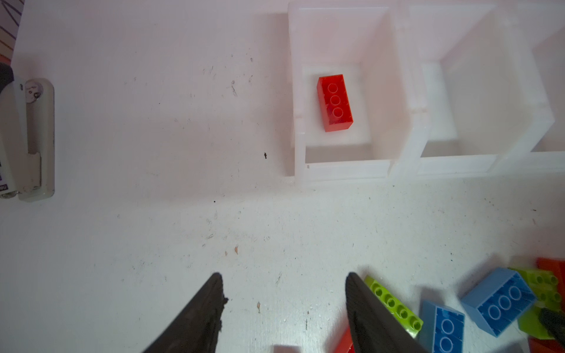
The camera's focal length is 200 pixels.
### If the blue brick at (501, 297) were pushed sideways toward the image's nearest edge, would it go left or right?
right

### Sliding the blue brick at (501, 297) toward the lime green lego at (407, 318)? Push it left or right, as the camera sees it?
left

